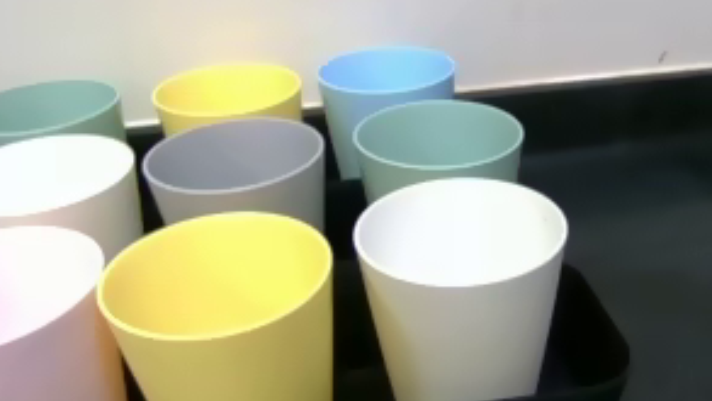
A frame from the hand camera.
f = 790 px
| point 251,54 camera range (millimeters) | 471 |
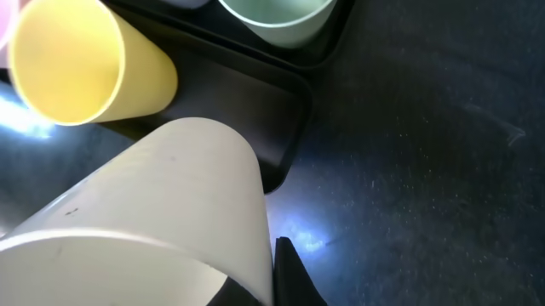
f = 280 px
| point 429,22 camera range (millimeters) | 193 |
